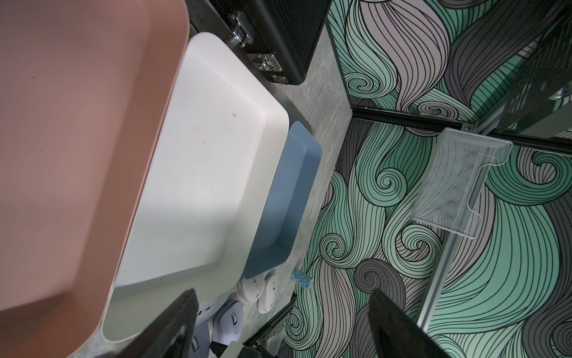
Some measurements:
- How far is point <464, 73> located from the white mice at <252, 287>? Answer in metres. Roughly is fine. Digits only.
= 0.66
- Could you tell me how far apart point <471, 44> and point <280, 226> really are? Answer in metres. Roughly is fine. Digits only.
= 0.53
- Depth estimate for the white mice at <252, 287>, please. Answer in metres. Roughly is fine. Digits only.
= 0.41
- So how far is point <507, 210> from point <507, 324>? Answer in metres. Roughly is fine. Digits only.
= 0.30
